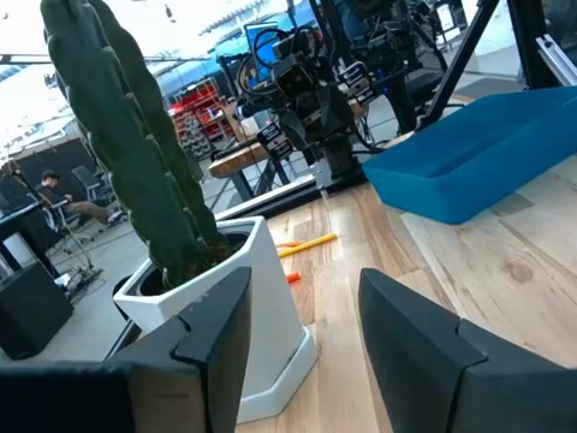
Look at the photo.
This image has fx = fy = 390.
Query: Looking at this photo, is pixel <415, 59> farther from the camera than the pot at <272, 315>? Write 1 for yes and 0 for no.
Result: 1
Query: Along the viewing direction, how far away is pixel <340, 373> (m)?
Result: I'd estimate 0.335 metres.
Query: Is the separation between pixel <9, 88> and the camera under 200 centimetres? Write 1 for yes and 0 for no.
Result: 0
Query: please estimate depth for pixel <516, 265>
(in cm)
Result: The depth is 36.5 centimetres.
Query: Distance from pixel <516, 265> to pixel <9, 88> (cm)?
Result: 496.2 centimetres
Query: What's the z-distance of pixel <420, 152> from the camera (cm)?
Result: It's 62.6 centimetres away.
